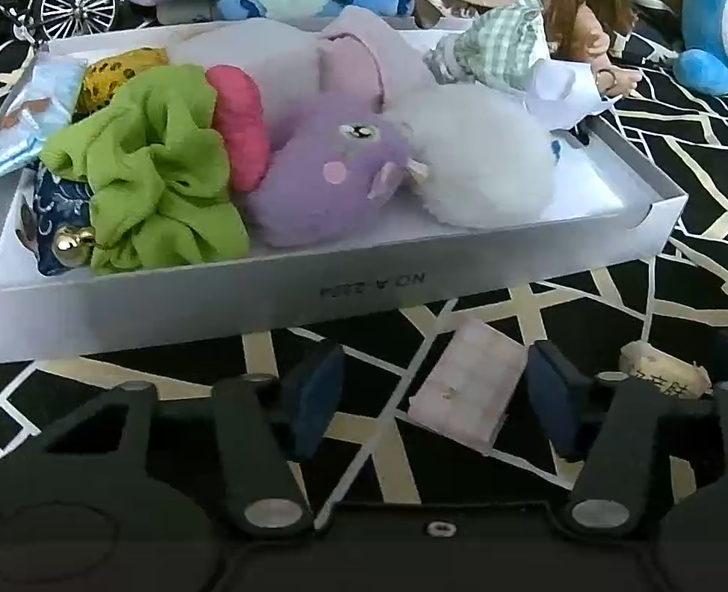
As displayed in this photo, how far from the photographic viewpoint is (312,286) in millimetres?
179

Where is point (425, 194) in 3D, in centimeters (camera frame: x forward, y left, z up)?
(21.9, -2.4, 4.0)

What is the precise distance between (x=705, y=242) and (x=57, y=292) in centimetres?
28.5

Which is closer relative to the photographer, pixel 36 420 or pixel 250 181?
pixel 36 420

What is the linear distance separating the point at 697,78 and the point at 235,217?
42.1cm

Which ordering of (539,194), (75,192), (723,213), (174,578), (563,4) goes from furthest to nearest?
(563,4) → (723,213) → (539,194) → (75,192) → (174,578)

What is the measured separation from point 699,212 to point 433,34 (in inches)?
8.50

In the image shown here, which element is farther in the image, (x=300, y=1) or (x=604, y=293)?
(x=300, y=1)

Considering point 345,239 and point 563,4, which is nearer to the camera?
point 345,239

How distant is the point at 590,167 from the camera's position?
0.271 meters

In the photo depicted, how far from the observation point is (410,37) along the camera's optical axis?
35.1cm

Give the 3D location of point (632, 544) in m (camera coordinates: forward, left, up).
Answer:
(0.054, -0.029, -0.030)

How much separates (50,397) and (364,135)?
15.0 cm

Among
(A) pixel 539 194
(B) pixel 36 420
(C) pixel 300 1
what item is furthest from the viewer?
(C) pixel 300 1

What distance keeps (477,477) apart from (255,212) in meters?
0.120

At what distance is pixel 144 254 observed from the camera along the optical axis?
0.177 meters

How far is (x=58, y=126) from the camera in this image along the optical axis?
7.67 inches

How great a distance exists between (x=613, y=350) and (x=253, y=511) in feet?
0.550

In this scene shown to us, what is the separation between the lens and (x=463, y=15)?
39.2cm

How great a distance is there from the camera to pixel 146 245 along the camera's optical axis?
0.580 ft

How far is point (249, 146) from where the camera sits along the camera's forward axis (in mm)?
197

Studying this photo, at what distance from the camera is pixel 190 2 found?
0.359 m

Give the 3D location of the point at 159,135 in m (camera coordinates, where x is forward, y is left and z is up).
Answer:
(0.175, 0.071, 0.052)
